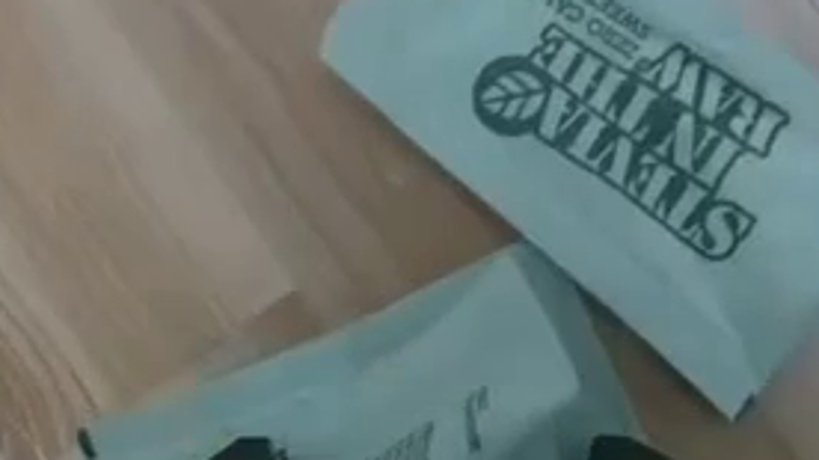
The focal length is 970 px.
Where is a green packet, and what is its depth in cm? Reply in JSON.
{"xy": [538, 40], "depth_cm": 10.8}
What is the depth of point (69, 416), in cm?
12.1
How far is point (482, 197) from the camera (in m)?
0.11
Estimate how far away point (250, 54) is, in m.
0.12
